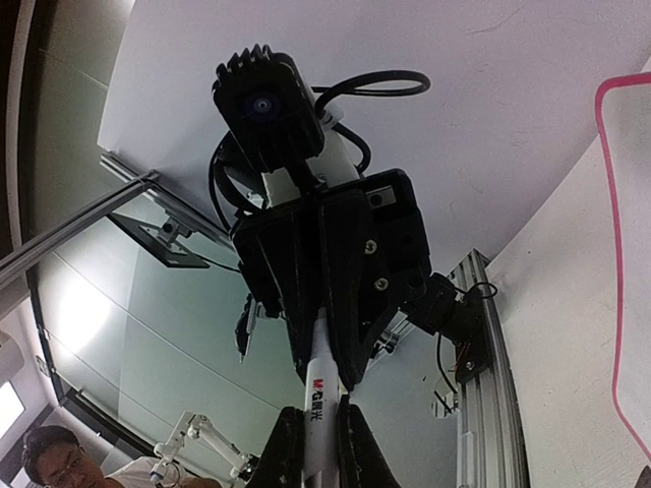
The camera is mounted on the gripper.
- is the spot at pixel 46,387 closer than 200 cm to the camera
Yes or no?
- no
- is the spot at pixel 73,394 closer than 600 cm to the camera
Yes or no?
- yes
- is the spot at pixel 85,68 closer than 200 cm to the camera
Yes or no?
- yes
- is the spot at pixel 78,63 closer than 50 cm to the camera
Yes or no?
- no
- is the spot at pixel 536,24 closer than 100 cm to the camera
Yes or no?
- yes
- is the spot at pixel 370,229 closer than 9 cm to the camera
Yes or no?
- no
